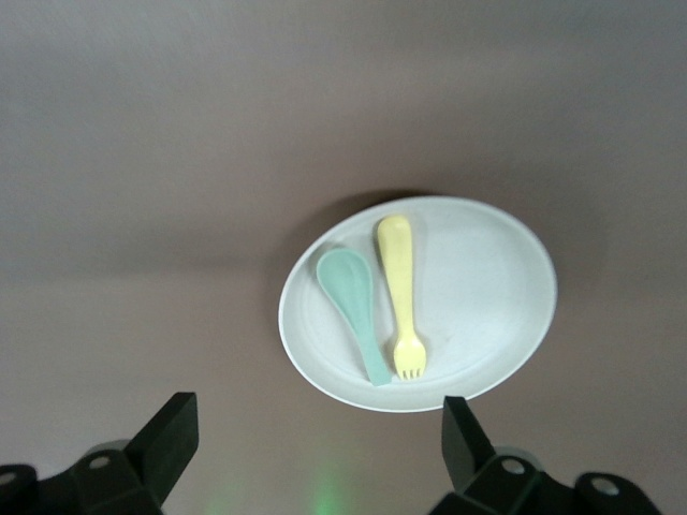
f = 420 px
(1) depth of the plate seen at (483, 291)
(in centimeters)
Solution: 31.6 centimeters from the camera.
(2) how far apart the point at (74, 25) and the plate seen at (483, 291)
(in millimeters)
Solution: I'd say 304 millimeters.
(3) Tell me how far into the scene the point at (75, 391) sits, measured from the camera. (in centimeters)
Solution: It's about 36.5 centimeters away.
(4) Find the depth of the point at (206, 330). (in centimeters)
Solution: The point at (206, 330) sits about 33.3 centimeters away.
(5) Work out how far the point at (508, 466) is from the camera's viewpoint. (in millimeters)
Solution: Its depth is about 106 millimeters.
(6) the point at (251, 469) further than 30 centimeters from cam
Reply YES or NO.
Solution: YES.
